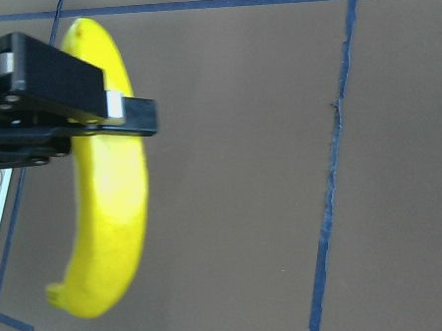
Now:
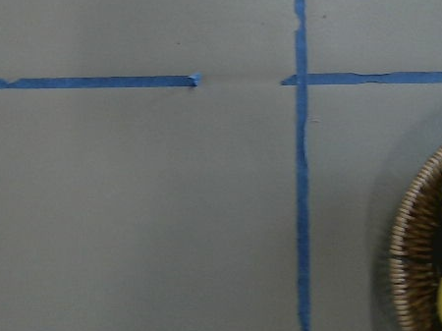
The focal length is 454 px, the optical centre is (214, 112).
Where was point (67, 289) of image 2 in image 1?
out of view
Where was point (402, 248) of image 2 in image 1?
out of view
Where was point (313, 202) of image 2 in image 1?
out of view
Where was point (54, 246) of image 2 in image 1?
out of view
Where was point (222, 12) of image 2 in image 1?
out of view
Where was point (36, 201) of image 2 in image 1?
out of view
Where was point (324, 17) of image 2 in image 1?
out of view
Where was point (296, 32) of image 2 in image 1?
out of view
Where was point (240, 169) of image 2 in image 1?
out of view
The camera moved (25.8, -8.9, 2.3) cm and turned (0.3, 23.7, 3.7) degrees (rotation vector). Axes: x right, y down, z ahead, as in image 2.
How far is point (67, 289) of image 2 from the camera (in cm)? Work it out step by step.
In image 1: out of view, so can't triangulate
Depth ≈ 37.9 cm
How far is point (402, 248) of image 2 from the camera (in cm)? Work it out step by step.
In image 1: out of view, so can't triangulate
Depth ≈ 32.4 cm
